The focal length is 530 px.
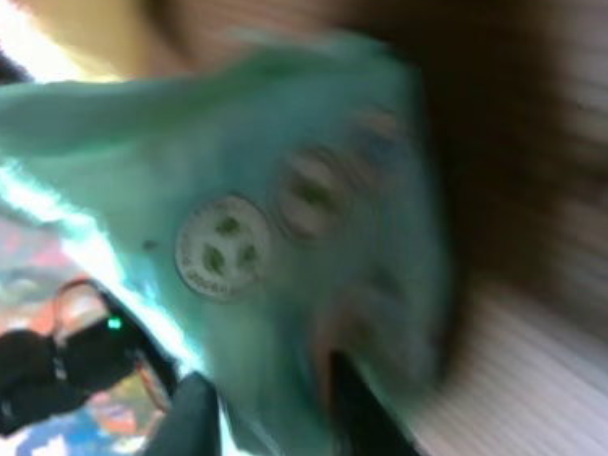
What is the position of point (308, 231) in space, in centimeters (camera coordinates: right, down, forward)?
(0.1, 0.0, 8.4)

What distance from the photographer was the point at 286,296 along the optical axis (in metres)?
0.083

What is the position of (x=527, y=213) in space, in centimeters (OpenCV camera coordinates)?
(3.2, -0.2, 7.8)

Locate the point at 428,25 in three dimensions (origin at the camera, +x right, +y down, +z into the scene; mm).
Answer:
(18, -30, 77)

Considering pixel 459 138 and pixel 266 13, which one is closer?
pixel 459 138

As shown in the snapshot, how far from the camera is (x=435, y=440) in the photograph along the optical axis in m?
0.133

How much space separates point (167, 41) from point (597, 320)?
0.145 meters

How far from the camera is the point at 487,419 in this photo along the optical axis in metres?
0.110

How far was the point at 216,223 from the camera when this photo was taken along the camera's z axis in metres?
0.078

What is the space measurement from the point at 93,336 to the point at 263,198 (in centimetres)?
47.8

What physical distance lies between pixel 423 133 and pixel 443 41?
16mm

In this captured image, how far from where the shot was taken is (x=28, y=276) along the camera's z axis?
104.7 centimetres

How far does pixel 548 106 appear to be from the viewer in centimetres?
6.8

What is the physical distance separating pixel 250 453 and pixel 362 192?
46 millimetres

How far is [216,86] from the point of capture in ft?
0.256

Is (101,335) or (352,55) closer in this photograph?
(352,55)

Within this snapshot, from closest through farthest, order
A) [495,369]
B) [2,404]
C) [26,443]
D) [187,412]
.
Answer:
1. [187,412]
2. [495,369]
3. [2,404]
4. [26,443]

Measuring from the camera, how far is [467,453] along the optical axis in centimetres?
12.3

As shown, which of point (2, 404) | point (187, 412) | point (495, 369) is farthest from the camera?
point (2, 404)

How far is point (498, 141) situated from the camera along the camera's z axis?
3.02 inches

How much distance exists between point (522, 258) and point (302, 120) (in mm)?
40

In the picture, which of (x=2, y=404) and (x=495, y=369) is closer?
(x=495, y=369)
